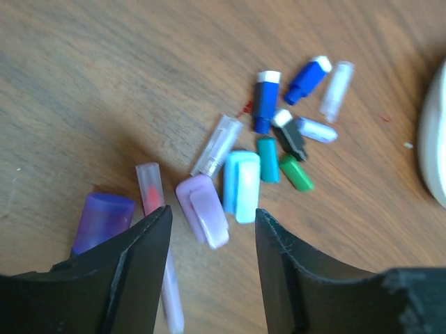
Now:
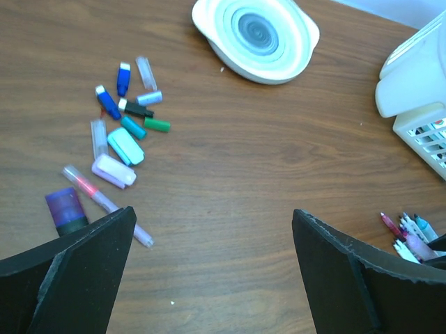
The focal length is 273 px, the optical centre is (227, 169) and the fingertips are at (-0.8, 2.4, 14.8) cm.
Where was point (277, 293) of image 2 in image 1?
out of view
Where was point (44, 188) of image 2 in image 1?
[94, 173]
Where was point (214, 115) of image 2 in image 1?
[357, 200]
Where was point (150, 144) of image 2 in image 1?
[269, 193]
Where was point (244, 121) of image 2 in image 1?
[378, 227]
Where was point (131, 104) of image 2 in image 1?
[291, 125]
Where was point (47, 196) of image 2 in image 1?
[90, 197]
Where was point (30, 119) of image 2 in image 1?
[150, 47]
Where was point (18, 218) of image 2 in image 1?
[27, 195]
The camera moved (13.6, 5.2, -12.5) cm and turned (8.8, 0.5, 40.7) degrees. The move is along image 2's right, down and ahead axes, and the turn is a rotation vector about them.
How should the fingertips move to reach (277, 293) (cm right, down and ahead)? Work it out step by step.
In image 1: out of view, so can't triangulate
Depth by eye ≈ 33.7 cm
Right of the camera ≈ 6.2 cm
Down from the camera ≈ 15.5 cm
From the fingertips = (right, down, depth) - fingertips = (6.2, 15.5, 33.7) - (-0.8, 2.4, 14.8) = (7.0, 13.1, 18.9) cm
Between the fingers? no
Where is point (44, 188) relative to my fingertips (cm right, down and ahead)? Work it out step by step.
In image 1: (94, 173)
Lens distortion: small
With the camera's turn undone = (94, 173) rotated by (-8.8, -0.5, -40.7) degrees = (137, 303)
Shift in y = 303 - 188 = 115 px
Pixels from centre = 303 - 169 = 134 px
Depth = (focal length × move down - pixels from centre × move ahead) / shift = (273 × 5.2 - 134 × (-12.5)) / 115 = (1419.6 - (-1675)) / 115 = 3094.6 / 115 = 26.9 cm
Right of the camera ≈ -18.2 cm
Down from the camera ≈ 1.9 cm
From the fingertips = (right, down, depth) - fingertips = (-18.2, 1.9, 26.9) - (-0.8, 2.4, 14.8) = (-17.4, -0.5, 12.1) cm
Between the fingers? no
